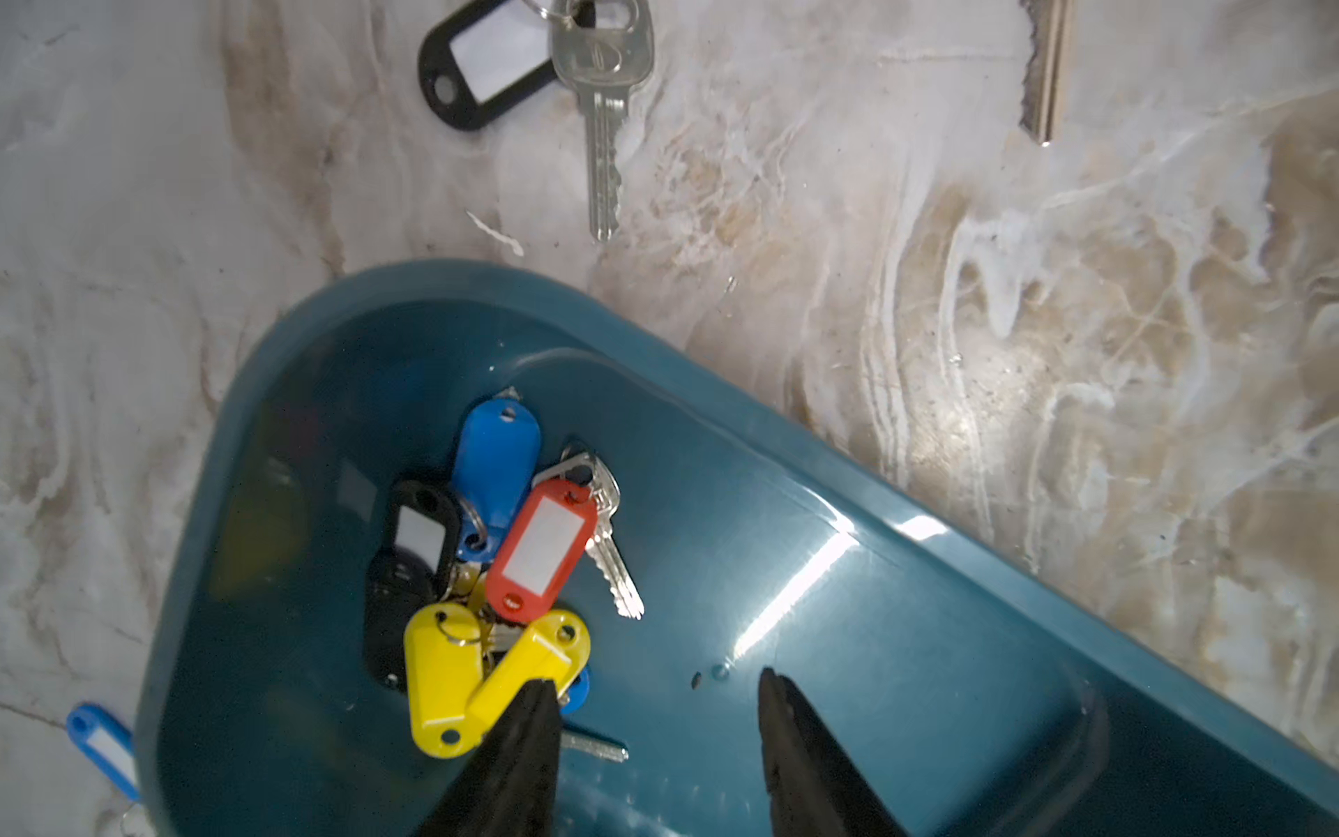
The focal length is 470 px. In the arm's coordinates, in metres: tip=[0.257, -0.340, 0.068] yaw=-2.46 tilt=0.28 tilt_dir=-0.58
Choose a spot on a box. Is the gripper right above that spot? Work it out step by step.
Box: at (906, 617)
Going straight down, the gripper lands at: (677, 573)
Gap right in the picture ~ 0.070 m
Gap up in the picture ~ -0.010 m
Picture right, in the arm's axes = (cos(yaw), sin(yaw)) = (cos(-2.46), sin(-2.46)) = (-0.777, -0.630)
Picture up, in the arm's axes = (-sin(yaw), cos(yaw)) = (0.630, -0.777)
Move = gap right * picture right + gap up * picture up = 0.070 * (-0.777, -0.630) + (-0.010) * (0.630, -0.777) = (-0.061, -0.036) m
New position = tip + move = (0.257, -0.340) + (-0.061, -0.036) = (0.196, -0.376) m
Distance to move = sqrt((-0.061)**2 + (-0.036)**2) = 0.071 m
Lined up (within 0.02 m)? 0.071 >= 0.02, so no
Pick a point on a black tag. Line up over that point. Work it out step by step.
Black tag: at (482, 66)
Going straight down, the gripper lands at: (677, 573)
Gap right in the picture ~ -0.048 m
Gap up in the picture ~ 0.131 m
Picture right, in the arm's axes = (cos(yaw), sin(yaw)) = (cos(-2.46), sin(-2.46)) = (-0.777, -0.630)
Picture up, in the arm's axes = (-sin(yaw), cos(yaw)) = (0.630, -0.777)
Move = gap right * picture right + gap up * picture up = -0.048 * (-0.777, -0.630) + 0.131 * (0.630, -0.777) = (0.120, -0.072) m
New position = tip + move = (0.257, -0.340) + (0.120, -0.072) = (0.377, -0.412) m
Distance to move = sqrt(0.120**2 + (-0.072)**2) = 0.140 m
Lined up before moving (within 0.02 m)? 0.140 >= 0.02, so no
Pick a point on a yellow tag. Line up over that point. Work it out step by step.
Yellow tag: at (535, 652)
Going straight down, the gripper lands at: (677, 573)
Gap right in the picture ~ -0.044 m
Gap up in the picture ~ -0.024 m
Picture right, in the arm's axes = (cos(yaw), sin(yaw)) = (cos(-2.46), sin(-2.46)) = (-0.777, -0.630)
Picture up, in the arm's axes = (-sin(yaw), cos(yaw)) = (0.630, -0.777)
Move = gap right * picture right + gap up * picture up = -0.044 * (-0.777, -0.630) + (-0.024) * (0.630, -0.777) = (0.019, 0.046) m
New position = tip + move = (0.257, -0.340) + (0.019, 0.046) = (0.276, -0.294) m
Distance to move = sqrt(0.019**2 + 0.046**2) = 0.050 m
Lined up before moving (within 0.02 m)? 0.050 >= 0.02, so no
